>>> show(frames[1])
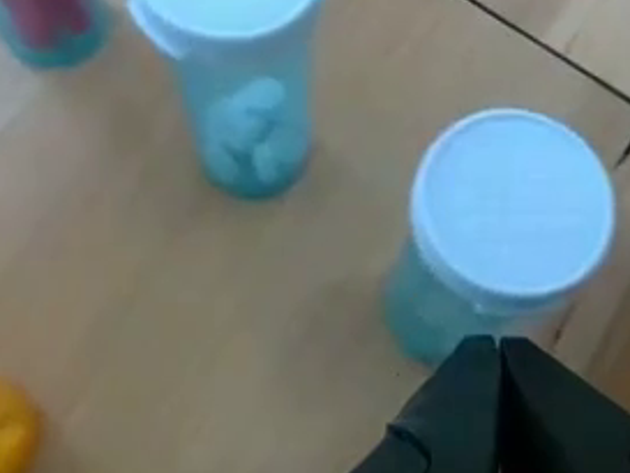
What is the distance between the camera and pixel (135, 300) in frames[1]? 5.8 inches.
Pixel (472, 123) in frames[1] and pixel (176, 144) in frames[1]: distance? 3.1 inches.
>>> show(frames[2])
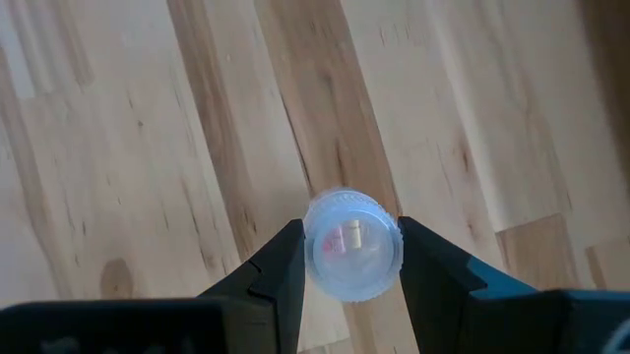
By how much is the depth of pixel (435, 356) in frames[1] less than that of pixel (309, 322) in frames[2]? 1.0 inches.
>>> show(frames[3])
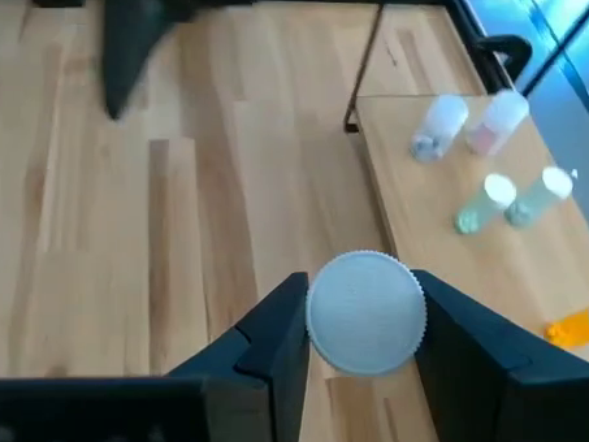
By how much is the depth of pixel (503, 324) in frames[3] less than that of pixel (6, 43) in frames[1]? 3.5 inches.
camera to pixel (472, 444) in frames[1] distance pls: 2.8 inches.
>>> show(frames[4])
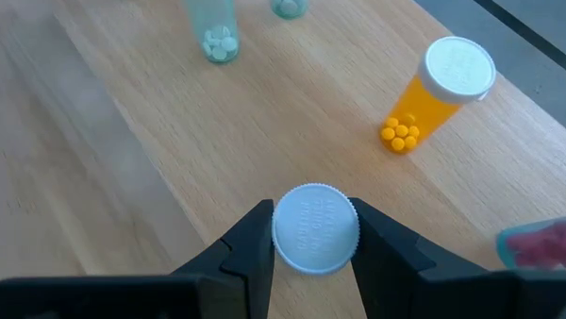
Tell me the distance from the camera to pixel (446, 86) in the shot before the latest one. 20.3 inches.
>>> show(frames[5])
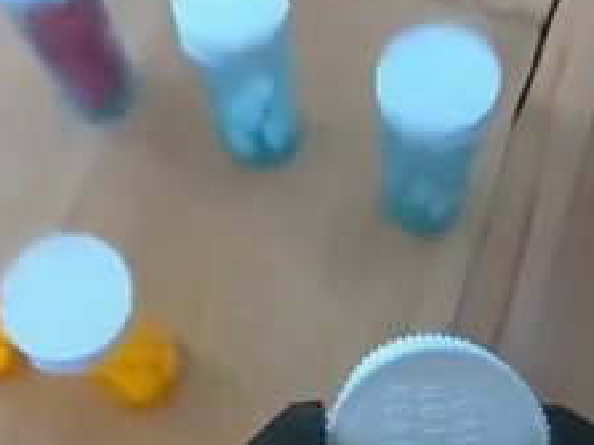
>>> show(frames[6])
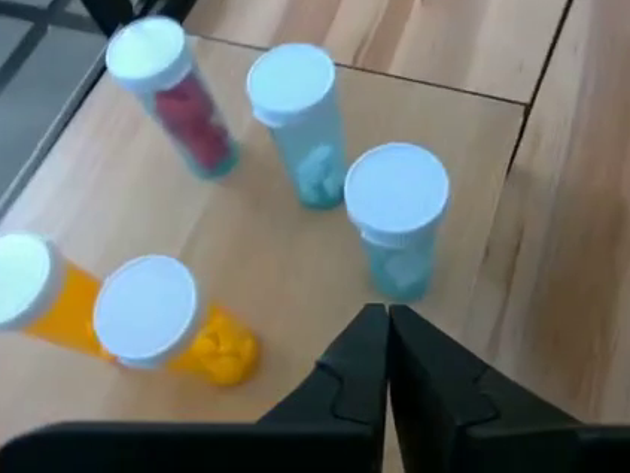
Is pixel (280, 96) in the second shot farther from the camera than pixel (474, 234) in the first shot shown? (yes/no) Yes.
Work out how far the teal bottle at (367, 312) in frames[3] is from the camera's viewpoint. 3.4 inches.
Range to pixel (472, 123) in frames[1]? 3.7 inches.
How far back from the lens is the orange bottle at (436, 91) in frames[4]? 4.4 inches.
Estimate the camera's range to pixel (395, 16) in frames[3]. 22.4 inches.
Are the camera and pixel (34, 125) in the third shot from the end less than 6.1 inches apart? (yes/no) No.
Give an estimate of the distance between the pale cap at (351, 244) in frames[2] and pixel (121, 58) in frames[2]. 6.2 inches.
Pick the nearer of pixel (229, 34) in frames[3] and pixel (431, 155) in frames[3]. Pixel (431, 155) in frames[3].
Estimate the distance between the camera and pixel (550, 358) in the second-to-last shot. 10.4 inches.
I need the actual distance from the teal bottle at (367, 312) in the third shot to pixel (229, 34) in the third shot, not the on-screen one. 19.6 inches.
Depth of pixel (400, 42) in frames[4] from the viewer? 7.5 inches.
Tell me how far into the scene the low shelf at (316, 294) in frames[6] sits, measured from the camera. 6.8 inches.
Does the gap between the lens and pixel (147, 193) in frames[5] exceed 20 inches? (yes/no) No.
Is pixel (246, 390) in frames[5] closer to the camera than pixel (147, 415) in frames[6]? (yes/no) No.
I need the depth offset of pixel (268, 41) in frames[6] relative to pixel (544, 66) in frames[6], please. 1.7 inches.
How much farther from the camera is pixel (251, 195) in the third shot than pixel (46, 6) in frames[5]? 7.7 inches.
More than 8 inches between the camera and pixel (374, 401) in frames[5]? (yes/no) No.
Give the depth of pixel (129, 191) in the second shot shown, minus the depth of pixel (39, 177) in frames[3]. -9.0 inches.
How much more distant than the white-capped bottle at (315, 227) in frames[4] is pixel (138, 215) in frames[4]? 4.2 inches.
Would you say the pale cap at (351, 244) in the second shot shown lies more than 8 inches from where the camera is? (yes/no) No.
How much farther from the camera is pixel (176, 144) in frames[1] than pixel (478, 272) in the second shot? 3.6 inches.
